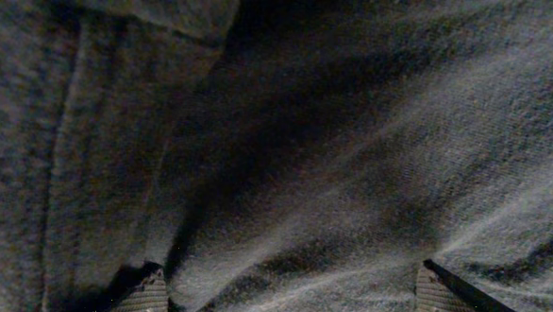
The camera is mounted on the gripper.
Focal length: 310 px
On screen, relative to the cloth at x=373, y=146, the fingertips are lower.
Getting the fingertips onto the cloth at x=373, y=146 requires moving 2.2 cm to the right, 4.3 cm up and 0.4 cm forward.
